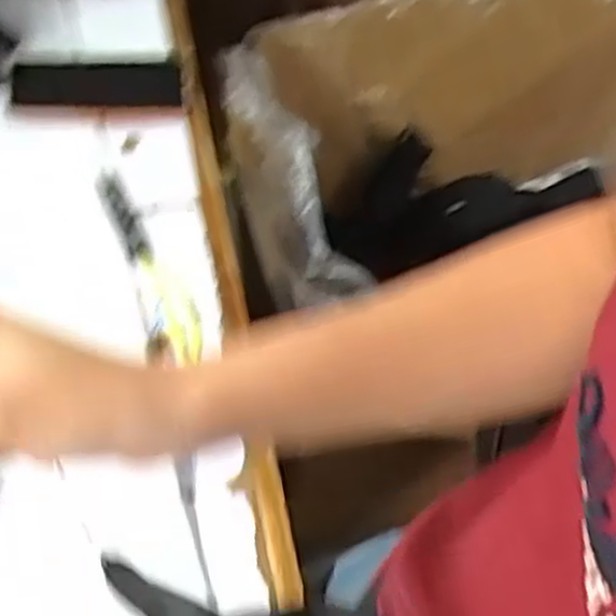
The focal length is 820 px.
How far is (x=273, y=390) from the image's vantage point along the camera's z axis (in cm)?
31.9

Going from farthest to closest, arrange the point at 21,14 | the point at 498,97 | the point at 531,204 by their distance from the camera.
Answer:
1. the point at 531,204
2. the point at 498,97
3. the point at 21,14

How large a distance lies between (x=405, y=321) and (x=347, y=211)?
106.2 centimetres

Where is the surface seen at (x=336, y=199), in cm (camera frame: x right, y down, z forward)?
(4.1, -16.9, 136.6)

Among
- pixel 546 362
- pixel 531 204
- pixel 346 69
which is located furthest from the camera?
pixel 531 204

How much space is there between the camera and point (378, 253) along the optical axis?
4.785ft

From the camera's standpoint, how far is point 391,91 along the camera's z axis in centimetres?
125.1

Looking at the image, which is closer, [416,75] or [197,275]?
[197,275]

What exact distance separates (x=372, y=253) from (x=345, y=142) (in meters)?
0.230

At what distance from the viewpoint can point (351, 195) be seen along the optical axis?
4.492ft

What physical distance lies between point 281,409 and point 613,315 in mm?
134

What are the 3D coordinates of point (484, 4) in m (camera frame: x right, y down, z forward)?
(0.226, -0.394, 1.180)

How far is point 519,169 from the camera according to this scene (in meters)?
1.423

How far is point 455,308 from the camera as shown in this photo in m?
0.343

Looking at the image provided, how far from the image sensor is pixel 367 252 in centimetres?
144.5

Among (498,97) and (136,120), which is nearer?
(136,120)

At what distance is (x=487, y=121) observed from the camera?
134.7 cm

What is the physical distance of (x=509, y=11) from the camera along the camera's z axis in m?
1.198

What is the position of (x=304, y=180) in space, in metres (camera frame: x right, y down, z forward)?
(-0.007, -0.132, 0.899)

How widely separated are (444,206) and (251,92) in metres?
0.505

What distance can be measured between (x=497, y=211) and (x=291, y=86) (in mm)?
461

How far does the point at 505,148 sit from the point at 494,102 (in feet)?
0.299

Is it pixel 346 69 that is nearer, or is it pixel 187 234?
pixel 187 234
